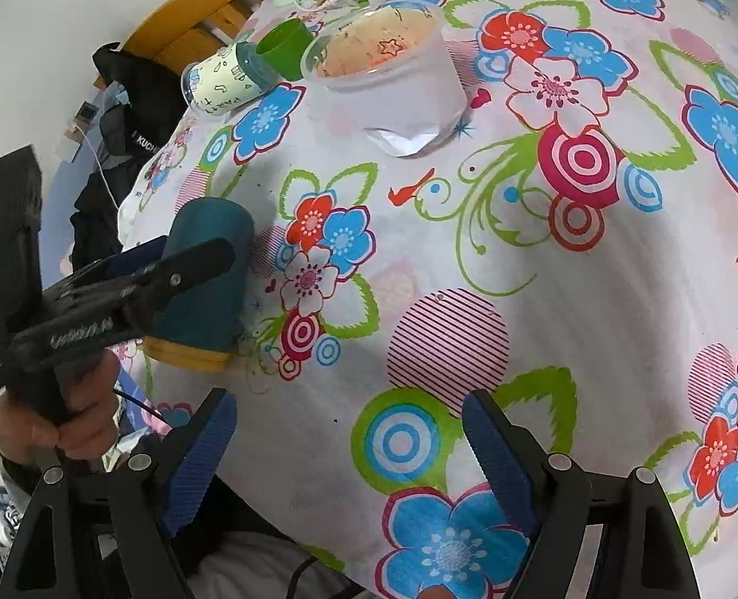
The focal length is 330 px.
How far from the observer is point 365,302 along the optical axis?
0.577ft

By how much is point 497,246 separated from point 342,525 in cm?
16.7

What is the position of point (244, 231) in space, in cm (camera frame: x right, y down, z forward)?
(-7.9, -4.4, 20.0)

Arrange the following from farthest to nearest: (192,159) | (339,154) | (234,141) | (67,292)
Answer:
1. (192,159)
2. (234,141)
3. (339,154)
4. (67,292)

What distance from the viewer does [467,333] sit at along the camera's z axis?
149 millimetres

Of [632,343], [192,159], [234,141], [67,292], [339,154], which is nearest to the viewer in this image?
[632,343]

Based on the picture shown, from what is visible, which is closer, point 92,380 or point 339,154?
point 92,380

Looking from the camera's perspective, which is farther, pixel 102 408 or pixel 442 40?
pixel 102 408

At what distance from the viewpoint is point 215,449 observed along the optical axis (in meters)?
0.089

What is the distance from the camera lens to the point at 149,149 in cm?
73.0

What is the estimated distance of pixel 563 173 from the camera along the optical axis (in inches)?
5.52

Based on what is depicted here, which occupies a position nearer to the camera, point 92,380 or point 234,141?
point 92,380

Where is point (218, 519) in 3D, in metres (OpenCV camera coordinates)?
(-0.212, 0.319, 0.368)

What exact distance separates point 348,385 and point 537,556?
0.134 meters

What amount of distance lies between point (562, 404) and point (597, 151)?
128mm

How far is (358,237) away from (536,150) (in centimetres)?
11.3

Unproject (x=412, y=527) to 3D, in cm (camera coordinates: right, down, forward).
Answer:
(2.3, 11.3, 13.6)

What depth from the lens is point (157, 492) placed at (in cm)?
5.7

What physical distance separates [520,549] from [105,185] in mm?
1245

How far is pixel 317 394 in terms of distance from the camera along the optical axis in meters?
0.177

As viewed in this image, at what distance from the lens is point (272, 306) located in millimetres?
205

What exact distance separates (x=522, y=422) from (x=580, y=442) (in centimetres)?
3.0

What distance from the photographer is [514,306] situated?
14.1 cm
